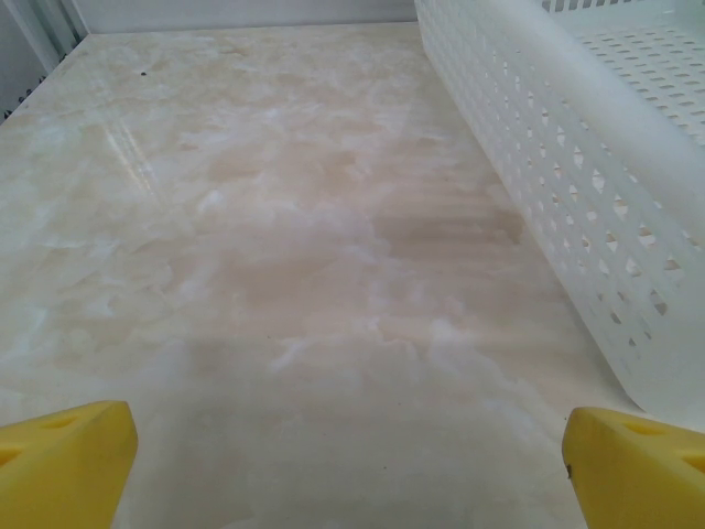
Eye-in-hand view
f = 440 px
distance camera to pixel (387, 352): 17.1 centimetres
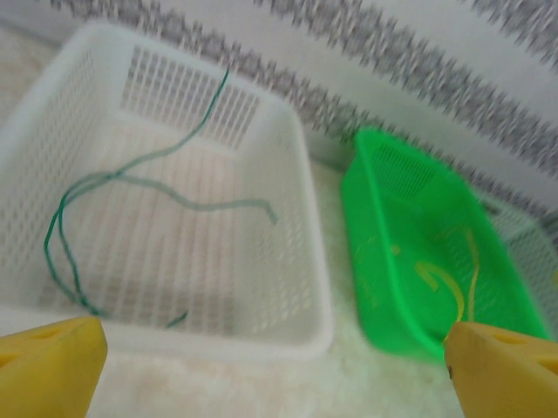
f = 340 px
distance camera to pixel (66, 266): 29.7 centimetres
